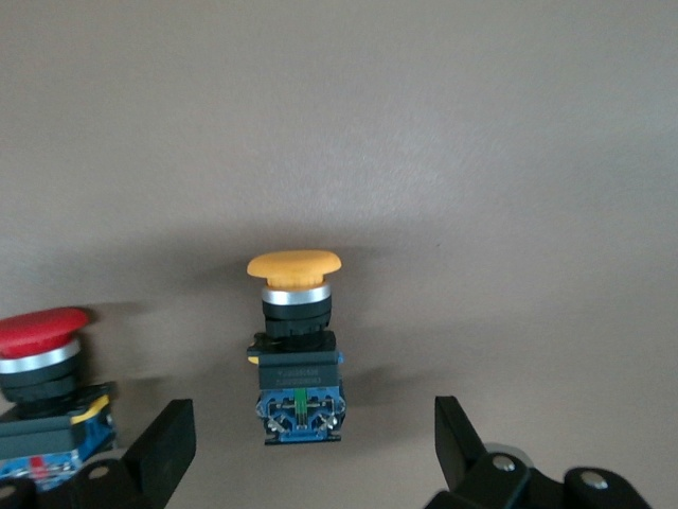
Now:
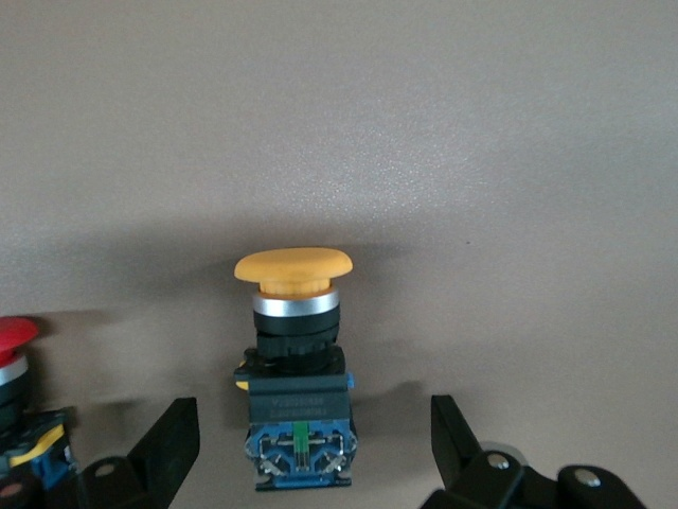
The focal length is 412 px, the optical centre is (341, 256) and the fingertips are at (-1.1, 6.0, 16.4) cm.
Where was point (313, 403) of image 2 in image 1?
[309, 374]
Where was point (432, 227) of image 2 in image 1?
[408, 233]
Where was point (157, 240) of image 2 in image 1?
[182, 244]
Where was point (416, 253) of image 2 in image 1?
[395, 255]
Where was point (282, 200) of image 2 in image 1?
[284, 212]
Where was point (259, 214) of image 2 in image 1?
[265, 223]
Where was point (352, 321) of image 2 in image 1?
[342, 310]
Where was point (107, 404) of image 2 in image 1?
[141, 380]
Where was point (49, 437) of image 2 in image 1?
[98, 403]
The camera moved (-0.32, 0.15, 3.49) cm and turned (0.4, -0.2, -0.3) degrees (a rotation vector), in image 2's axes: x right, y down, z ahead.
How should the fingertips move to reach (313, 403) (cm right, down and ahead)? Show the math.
In image 1: (309, 374)
Lens distortion: small
Corrected for the turn = (309, 374) rotated by (-0.4, 0.2, 0.3) degrees = (310, 377)
Disparity in y = 377 - 403 = -26 px
Pixels from centre = 377 - 256 = 121 px
Depth = (focal length * move down - pixels from centre * move ahead) / disparity = (412 * 0.15 - 121 * 3.49) / (-26) = (61.8 - 422.29) / (-26) = -360.49 / (-26) = 13.9 cm
Right of the camera = (x - centre x) * depth / focal length = (313 - 341) * 13.9 / 412 = -0.9 cm
Down from the camera = (y - centre y) * depth / focal length = (403 - 256) * 13.9 / 412 = 5.0 cm
Offset = (right, down, depth) - fingertips = (-0.9, 5.0, 13.9) - (-1.1, 6.0, 16.4) = (0.2, -1.0, -2.5) cm
Would the fingertips close on that exact spot? maybe
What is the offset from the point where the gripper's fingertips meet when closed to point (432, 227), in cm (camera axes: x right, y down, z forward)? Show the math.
In image 1: (408, 233)
Lens distortion: small
Corrected for the turn = (408, 233) rotated by (-0.4, 0.2, 0.3) degrees = (410, 236)
Disparity in x = 410 - 432 = -22 px
Pixels from centre = 410 - 341 = 69 px
Depth = (focal length * move right - pixels from centre * move ahead) / disparity = (412 * (-0.32) - 69 * 3.49) / (-22) = (-131.84 - 240.81) / (-22) = -372.65 / (-22) = 16.9 cm
Right of the camera = (x - centre x) * depth / focal length = (432 - 341) * 16.9 / 412 = 3.7 cm
Down from the camera = (y - centre y) * depth / focal length = (227 - 256) * 16.9 / 412 = -1.2 cm
Offset = (right, down, depth) - fingertips = (3.7, -1.2, 16.9) - (-1.1, 6.0, 16.4) = (4.8, -7.2, 0.5) cm
Would the fingertips close on that exact spot? no
